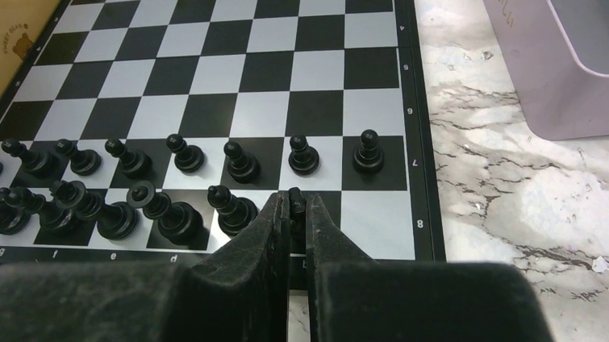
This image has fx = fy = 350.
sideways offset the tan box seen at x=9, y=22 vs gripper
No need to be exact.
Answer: 21cm to the left.
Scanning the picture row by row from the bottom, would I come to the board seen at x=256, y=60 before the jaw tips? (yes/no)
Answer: No.
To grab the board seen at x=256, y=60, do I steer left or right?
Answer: Left.
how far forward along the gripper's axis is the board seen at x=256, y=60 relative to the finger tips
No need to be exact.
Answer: Around 11cm.
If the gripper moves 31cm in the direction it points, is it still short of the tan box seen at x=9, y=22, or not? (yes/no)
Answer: No.
